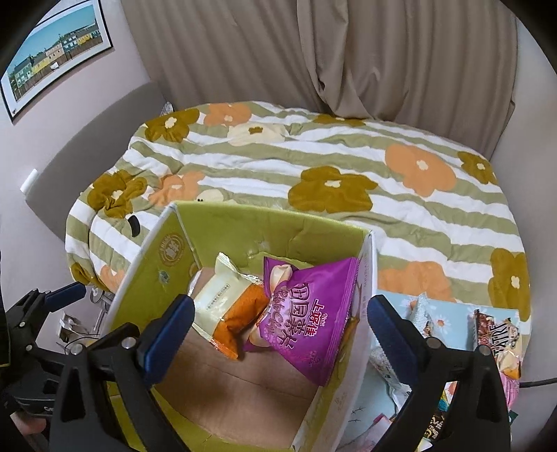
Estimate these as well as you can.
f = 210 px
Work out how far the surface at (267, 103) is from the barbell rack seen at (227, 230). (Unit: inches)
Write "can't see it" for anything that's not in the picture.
can't see it

Find the distance between the cream-and-orange snack pack and the camera. (Unit: inches)
Write "can't see it" for anything that's not in the picture.
Roughly 9.0 inches

Do you see a flowered green-striped quilt anywhere?
Yes

distance from the surface at (274, 380) to the surface at (167, 243)? (Unit: inches)
Roughly 8.6 inches

